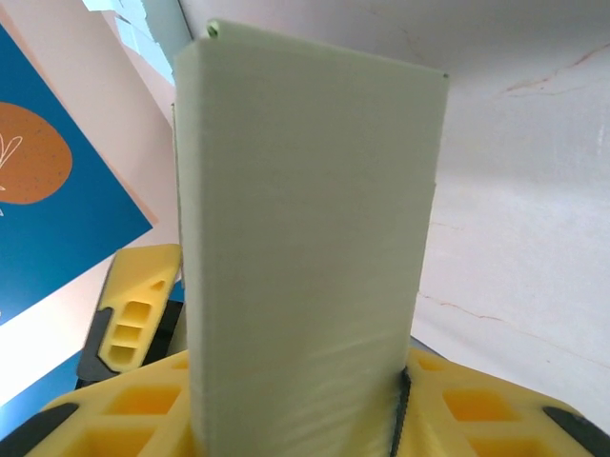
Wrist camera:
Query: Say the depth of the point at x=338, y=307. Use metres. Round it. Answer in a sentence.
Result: The point at x=338, y=307 sits 0.07 m from the camera.
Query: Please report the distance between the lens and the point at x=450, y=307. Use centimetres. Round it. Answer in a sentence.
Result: Measured from the camera, the point at x=450, y=307 is 24 cm away.
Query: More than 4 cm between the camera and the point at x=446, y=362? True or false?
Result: True
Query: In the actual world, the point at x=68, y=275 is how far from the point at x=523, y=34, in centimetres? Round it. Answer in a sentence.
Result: From the point at x=68, y=275 to the point at x=523, y=34 it is 75 cm.
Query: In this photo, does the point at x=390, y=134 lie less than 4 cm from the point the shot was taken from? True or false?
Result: False
